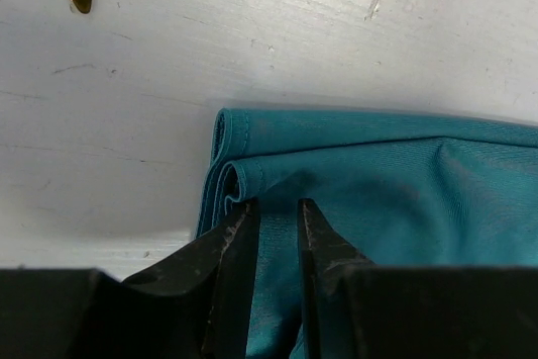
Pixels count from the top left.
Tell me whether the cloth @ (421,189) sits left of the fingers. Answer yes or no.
no
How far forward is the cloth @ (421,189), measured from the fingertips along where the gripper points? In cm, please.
1.7
